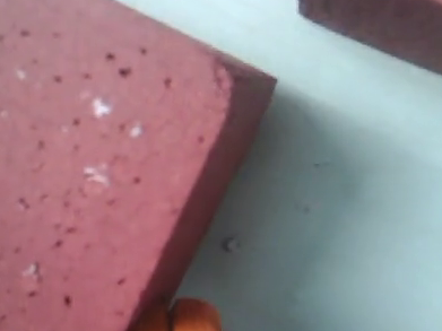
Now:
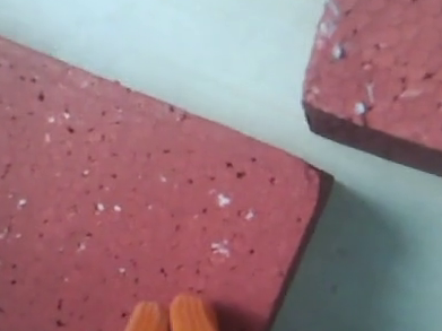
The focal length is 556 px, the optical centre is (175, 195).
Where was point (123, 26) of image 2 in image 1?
out of view
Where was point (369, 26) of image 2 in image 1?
out of view
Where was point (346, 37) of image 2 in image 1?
out of view
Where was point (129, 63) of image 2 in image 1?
out of view
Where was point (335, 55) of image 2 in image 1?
out of view
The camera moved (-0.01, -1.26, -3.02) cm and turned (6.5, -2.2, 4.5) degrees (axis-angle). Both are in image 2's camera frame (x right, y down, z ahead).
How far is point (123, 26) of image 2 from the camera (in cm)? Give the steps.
In image 1: out of view, so can't triangulate
Depth ≈ 19.3 cm
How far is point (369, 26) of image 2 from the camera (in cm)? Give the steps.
In image 1: out of view, so can't triangulate
Depth ≈ 12.2 cm
